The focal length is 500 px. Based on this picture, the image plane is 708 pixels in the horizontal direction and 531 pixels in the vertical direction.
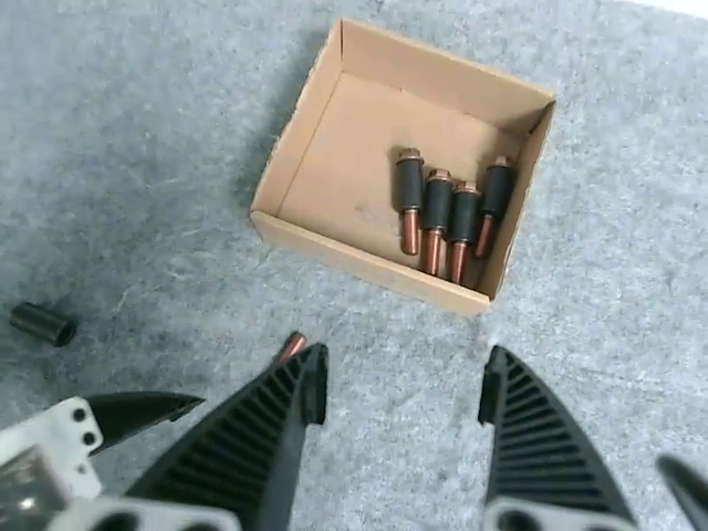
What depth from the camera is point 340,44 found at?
0.354m

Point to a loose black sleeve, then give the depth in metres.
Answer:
[42,323], 0.313 metres

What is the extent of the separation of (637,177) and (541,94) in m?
0.106

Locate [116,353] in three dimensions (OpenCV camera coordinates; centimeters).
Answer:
(-16.0, 5.6, 32.2)

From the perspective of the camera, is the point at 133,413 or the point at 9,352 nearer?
the point at 133,413

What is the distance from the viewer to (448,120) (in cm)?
37.4

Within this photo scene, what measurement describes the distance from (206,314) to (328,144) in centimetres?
14.8

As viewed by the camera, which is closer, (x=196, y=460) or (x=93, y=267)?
(x=196, y=460)

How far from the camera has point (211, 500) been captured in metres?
0.080

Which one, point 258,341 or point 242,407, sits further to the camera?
point 258,341

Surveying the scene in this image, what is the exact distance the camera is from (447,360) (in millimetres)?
328

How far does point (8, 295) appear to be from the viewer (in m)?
0.329

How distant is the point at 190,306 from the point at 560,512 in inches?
11.63

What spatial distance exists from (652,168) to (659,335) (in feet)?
0.409

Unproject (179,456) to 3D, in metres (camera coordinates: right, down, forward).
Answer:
(-0.032, 0.033, 0.086)

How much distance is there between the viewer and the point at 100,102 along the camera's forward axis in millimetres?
368

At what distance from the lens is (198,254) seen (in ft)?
1.115

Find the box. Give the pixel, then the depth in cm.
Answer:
[299, 166], 35.8 cm

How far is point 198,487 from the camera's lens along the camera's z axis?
8.2 centimetres
